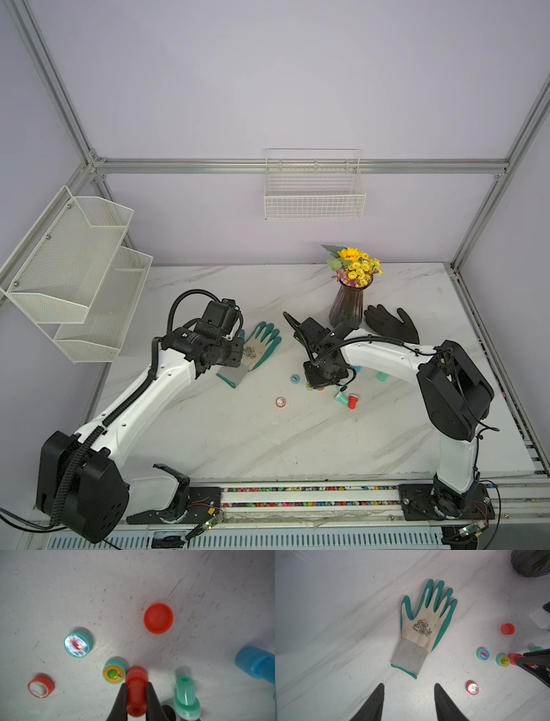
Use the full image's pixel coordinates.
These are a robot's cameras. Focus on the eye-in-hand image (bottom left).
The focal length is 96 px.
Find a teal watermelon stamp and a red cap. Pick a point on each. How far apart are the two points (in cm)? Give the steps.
Teal watermelon stamp: at (78, 644), depth ≈ 9.6 cm
Red cap: at (158, 618), depth ≈ 9.1 cm
Offset across the image ≈ 8.2 cm
Depth offset = 9.6 - 9.1 = 0.5 cm
Total distance = sqrt(offset across the image^2 + depth offset^2) = sqrt(8.2^2 + 0.5^2) = 8.2 cm
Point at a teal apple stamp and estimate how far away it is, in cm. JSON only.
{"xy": [114, 672], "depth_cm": 10.6}
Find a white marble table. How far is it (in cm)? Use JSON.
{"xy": [134, 579], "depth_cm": 8.5}
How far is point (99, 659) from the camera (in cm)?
11.0
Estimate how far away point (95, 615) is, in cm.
9.5
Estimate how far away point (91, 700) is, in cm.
12.8
